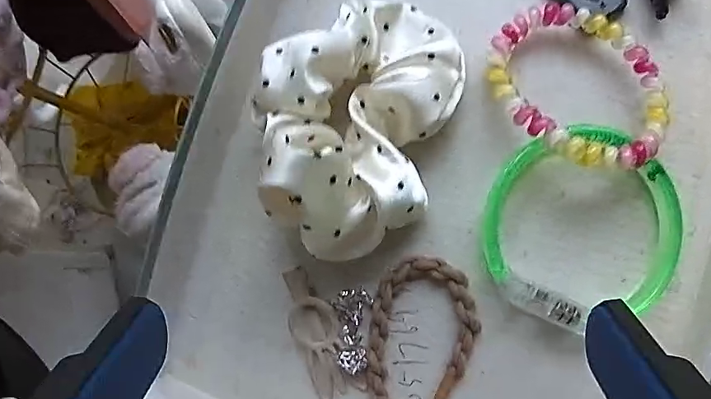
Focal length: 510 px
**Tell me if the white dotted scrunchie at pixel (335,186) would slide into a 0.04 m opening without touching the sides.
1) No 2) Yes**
1

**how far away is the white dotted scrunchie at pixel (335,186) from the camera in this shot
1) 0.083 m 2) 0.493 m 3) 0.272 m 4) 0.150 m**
4

